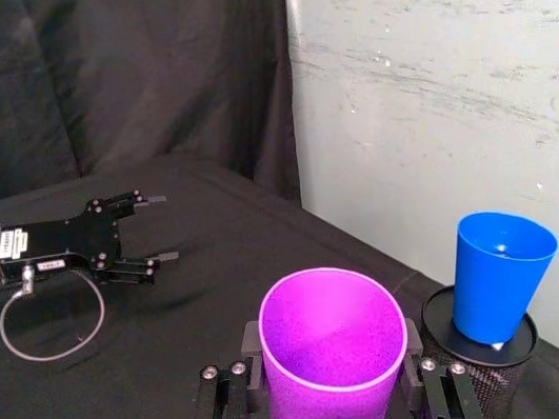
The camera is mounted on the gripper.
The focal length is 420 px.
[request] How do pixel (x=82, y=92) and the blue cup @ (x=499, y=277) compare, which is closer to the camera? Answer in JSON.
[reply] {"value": "blue cup @ (x=499, y=277)"}
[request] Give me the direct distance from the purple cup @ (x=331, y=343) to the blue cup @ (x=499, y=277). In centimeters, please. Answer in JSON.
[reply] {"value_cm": 14.8}
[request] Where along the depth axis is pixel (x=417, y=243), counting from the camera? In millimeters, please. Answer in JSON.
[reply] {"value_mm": 865}
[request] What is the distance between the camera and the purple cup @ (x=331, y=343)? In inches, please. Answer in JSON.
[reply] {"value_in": 6.8}
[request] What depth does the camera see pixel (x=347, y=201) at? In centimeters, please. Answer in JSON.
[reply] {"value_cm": 100.0}
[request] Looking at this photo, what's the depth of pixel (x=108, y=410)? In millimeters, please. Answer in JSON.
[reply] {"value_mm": 372}
